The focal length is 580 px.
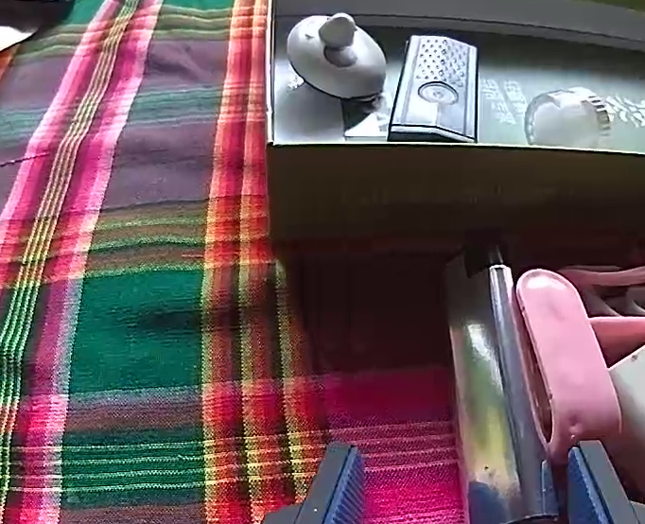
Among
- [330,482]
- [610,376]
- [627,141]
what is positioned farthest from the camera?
[627,141]

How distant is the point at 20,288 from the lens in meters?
0.161

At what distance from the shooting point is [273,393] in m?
0.141

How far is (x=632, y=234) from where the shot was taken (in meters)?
0.177

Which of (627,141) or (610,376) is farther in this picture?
(627,141)

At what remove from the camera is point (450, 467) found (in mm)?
128

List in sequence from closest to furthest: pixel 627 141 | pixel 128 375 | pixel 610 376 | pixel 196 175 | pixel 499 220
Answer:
pixel 610 376
pixel 128 375
pixel 499 220
pixel 196 175
pixel 627 141

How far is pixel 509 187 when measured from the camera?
0.158 m

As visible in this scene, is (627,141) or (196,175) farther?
(627,141)

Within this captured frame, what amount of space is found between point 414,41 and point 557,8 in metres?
0.108

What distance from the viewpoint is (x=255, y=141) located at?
201 mm

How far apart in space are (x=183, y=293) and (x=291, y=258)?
3.2 centimetres

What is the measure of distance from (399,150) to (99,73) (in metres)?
0.156

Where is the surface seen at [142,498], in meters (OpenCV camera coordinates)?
(-0.044, 0.053, 0.123)

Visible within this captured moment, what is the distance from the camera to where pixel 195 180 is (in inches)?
7.43

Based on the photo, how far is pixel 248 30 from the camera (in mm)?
253

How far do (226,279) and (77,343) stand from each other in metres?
0.046

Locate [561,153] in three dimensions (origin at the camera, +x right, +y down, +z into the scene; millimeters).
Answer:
(65, -31, 150)

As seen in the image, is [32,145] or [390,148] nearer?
[390,148]

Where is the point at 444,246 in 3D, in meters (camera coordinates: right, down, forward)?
(0.036, -0.005, 0.171)

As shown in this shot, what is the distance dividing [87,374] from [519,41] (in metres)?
0.235

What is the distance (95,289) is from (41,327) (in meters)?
0.020

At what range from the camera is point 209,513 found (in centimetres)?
12.2
